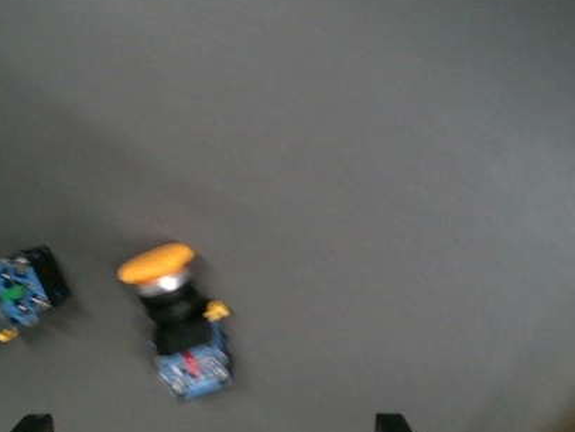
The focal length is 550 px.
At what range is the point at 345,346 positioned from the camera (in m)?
0.31

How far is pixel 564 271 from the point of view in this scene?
0.31m

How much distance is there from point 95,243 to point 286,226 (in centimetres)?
10.6

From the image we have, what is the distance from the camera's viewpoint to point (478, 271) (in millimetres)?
309

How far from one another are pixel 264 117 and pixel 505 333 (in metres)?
0.18

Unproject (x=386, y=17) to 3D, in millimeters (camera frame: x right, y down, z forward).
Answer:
(50, -102, 291)

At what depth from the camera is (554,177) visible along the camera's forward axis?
30.5cm

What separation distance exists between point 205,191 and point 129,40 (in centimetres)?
8.9

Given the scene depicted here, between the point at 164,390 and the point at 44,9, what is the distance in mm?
219

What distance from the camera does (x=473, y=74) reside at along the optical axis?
0.972 ft

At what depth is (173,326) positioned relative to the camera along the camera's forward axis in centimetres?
27.7

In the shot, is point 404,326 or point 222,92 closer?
point 222,92

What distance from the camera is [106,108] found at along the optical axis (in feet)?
0.94

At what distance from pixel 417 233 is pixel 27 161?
0.710ft

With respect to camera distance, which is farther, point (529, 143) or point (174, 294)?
point (529, 143)

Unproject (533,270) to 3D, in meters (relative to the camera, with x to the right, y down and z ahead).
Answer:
(0.134, 0.030, 0.310)

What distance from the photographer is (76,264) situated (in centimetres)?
29.6

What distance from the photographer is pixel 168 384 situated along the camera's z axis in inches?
11.01

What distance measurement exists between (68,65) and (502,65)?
0.23m

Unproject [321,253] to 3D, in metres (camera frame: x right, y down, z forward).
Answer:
(0.018, 0.021, 0.303)
